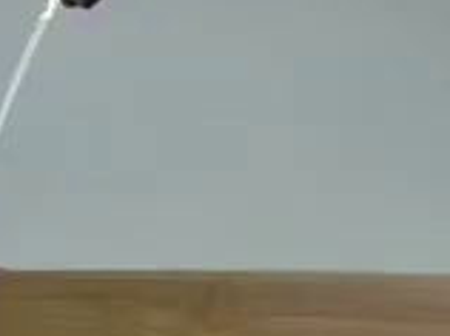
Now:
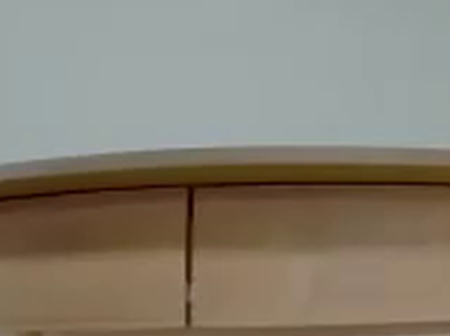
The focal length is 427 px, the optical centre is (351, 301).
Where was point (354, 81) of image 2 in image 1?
[401, 144]
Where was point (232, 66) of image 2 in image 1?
[276, 128]
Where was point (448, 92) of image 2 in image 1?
out of view
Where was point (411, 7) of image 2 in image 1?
out of view
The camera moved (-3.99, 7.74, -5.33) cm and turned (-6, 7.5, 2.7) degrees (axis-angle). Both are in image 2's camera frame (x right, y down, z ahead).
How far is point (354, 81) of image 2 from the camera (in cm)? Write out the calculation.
Same point in image 1: (401, 144)
Lens distortion: too large to triangulate
Estimated depth ~ 117.7 cm
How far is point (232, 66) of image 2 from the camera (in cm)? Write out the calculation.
Same point in image 1: (276, 128)
Lens distortion: too large to triangulate
Estimated depth ~ 110.6 cm
